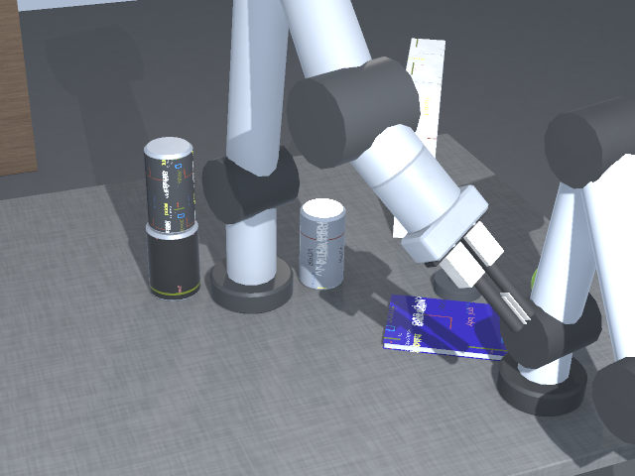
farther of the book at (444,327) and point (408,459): book at (444,327)
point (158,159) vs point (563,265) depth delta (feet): 0.6
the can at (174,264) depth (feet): 4.9
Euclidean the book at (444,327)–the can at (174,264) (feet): 1.3
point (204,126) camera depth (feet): 14.2
